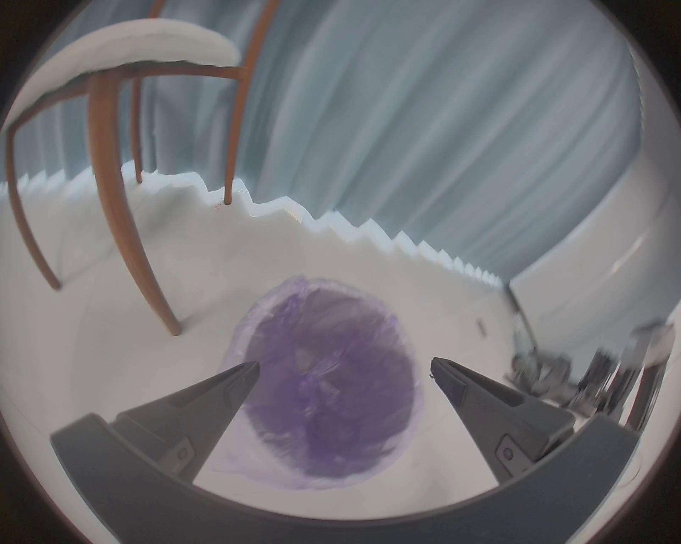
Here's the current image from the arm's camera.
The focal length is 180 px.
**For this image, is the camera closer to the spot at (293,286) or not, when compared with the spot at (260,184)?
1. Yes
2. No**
1

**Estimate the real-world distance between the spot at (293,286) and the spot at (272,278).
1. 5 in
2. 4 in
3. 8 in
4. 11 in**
4

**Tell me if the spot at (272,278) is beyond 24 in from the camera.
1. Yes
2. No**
2

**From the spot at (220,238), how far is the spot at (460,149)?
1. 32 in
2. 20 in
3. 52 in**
1

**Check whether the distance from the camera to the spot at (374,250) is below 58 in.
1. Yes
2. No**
1

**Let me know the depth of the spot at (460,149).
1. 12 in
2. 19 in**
2

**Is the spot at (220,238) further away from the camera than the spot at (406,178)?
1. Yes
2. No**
2

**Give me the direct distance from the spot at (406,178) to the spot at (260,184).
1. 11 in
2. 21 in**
2

